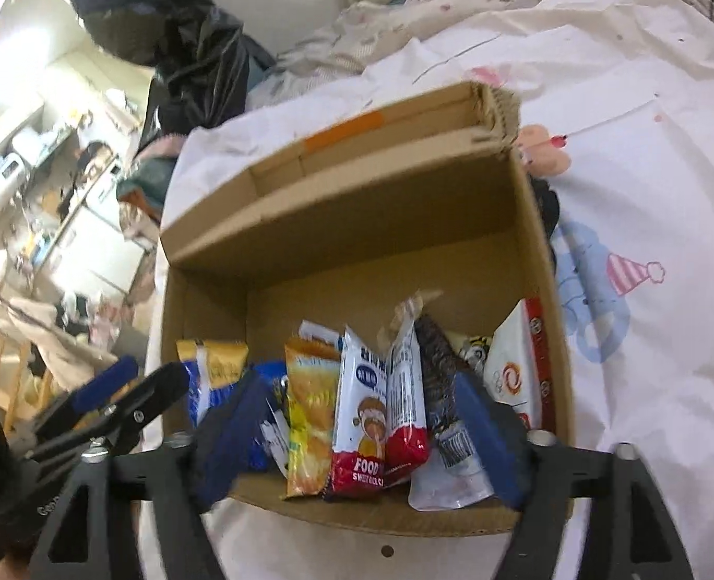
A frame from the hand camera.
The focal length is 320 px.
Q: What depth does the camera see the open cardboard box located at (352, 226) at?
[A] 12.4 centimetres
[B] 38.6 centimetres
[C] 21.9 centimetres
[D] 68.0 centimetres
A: [C]
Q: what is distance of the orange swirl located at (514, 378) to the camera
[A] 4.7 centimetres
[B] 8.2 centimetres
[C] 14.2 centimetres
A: [C]
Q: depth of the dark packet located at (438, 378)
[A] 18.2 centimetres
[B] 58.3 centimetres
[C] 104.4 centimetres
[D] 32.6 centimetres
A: [A]
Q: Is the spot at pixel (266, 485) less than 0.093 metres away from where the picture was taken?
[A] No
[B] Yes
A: [A]
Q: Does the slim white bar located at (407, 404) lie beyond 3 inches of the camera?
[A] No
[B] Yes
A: [B]
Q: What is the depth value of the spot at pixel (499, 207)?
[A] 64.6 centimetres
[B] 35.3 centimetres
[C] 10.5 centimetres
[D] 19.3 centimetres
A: [D]
